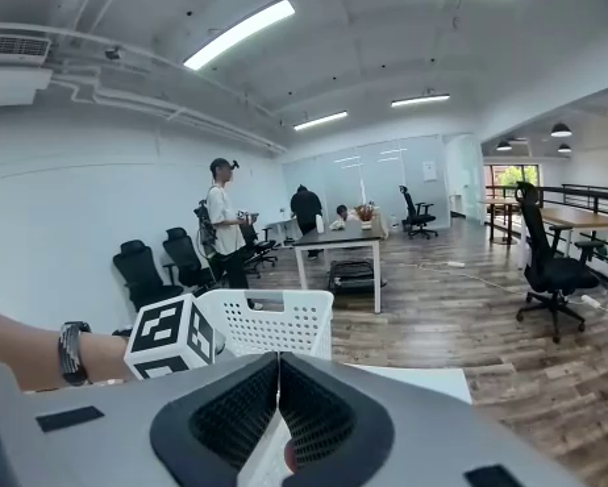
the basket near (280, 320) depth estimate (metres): 0.36
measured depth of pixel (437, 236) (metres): 3.96
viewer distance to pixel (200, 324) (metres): 0.18
